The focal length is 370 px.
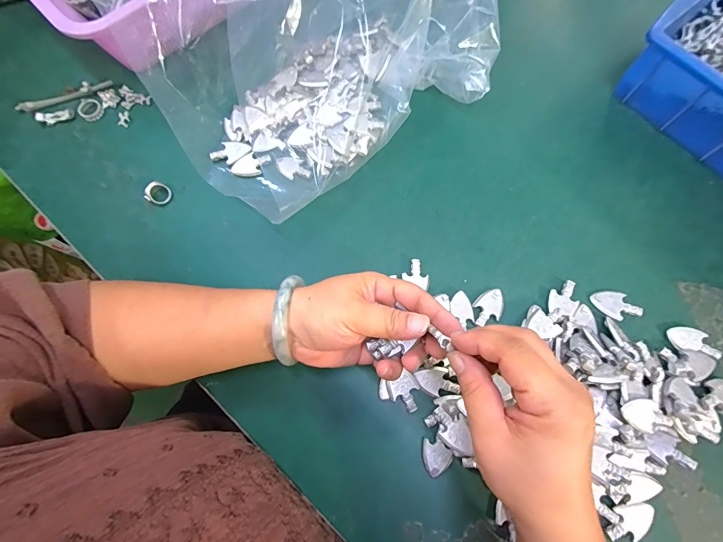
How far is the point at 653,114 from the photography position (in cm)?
37.3

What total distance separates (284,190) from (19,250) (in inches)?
27.73

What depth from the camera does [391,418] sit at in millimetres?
301

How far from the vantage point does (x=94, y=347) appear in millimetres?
252

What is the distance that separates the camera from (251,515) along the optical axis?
0.204 metres

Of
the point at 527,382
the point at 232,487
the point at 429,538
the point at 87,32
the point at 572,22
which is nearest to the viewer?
the point at 527,382

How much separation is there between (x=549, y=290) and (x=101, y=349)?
1.181ft

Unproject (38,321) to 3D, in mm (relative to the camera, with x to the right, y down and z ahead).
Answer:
(-211, 33, 235)

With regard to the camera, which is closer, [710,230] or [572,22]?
[710,230]

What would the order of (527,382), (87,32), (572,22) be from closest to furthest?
1. (527,382)
2. (87,32)
3. (572,22)

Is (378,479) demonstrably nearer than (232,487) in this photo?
No

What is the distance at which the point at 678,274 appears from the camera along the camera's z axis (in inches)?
13.26

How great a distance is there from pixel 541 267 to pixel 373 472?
232mm

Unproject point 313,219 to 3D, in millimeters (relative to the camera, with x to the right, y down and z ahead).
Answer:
(-47, -50, 355)

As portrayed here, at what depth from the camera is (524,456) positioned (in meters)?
0.188

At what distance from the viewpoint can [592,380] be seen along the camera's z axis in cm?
28.7

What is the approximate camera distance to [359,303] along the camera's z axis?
0.248m

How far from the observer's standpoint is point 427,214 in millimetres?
357

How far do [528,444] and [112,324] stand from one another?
274 millimetres

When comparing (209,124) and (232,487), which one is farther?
(209,124)

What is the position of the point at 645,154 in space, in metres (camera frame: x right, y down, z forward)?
(0.284, -0.117, 0.370)

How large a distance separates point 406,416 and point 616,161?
323mm

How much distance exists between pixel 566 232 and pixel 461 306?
13.1 centimetres
